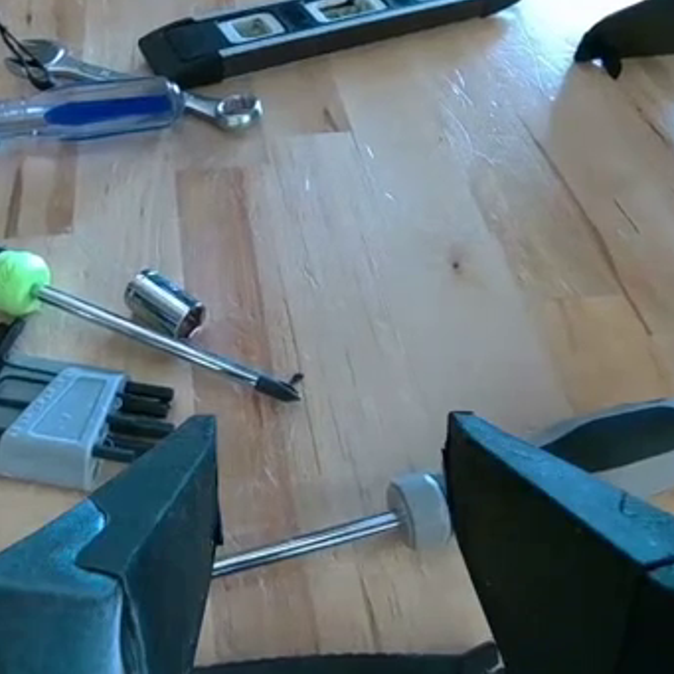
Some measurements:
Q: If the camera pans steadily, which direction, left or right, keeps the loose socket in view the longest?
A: left
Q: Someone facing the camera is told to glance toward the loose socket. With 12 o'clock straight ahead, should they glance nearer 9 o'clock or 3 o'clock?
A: 3 o'clock
